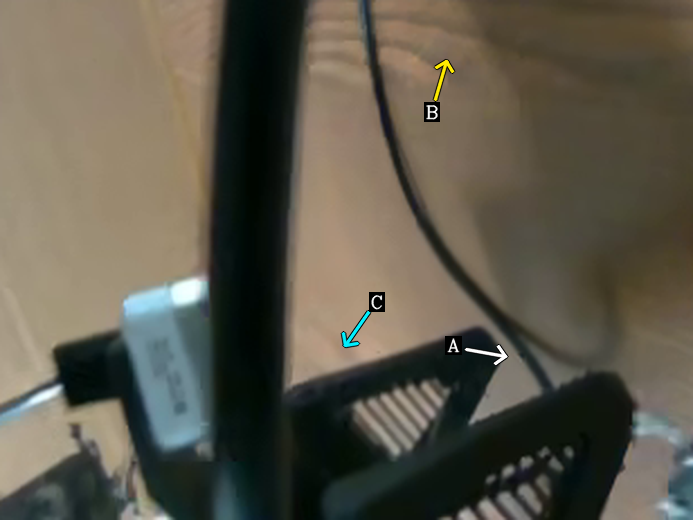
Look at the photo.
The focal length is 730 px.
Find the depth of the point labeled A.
The depth is 12.5 in.
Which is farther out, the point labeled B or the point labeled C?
The point labeled C, by depth.
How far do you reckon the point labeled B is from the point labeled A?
Around 5.1 in, point to point.
